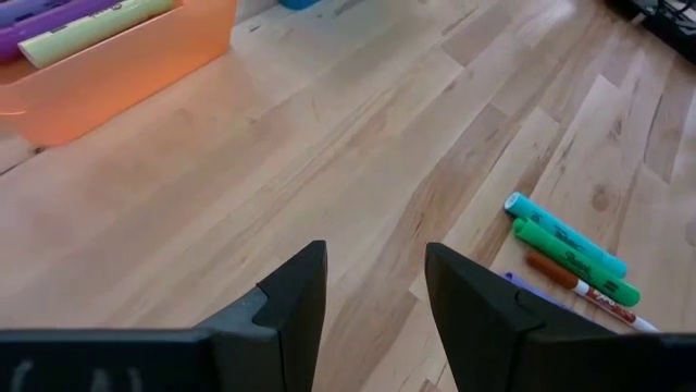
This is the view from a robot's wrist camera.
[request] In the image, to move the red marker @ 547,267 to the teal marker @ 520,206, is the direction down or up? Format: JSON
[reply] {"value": "up"}
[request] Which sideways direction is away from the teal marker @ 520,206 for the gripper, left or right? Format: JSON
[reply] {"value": "left"}
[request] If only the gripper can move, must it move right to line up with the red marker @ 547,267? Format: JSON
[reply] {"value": true}
